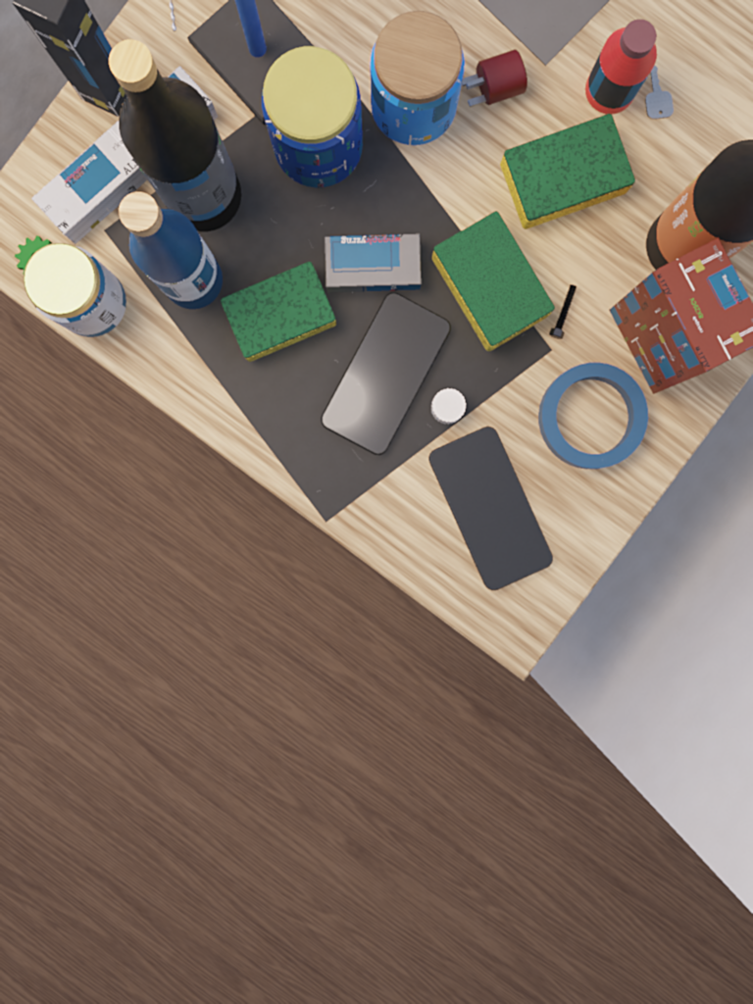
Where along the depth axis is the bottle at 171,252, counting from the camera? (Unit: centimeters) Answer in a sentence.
The distance between the lens and the bottle at 171,252 is 84.6 cm.
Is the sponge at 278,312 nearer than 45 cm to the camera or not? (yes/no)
No
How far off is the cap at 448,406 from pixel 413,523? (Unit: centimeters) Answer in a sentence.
Pixel 413,523 and the cap at 448,406 sit about 12.2 cm from each other.
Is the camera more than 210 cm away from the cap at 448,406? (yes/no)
No
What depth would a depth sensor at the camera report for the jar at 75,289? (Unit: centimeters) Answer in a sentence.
Seen from the camera, the jar at 75,289 lies at a depth of 90.8 cm.
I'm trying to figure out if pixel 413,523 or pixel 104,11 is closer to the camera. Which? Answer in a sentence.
Of pixel 413,523 and pixel 104,11, the shallower in depth is pixel 413,523.
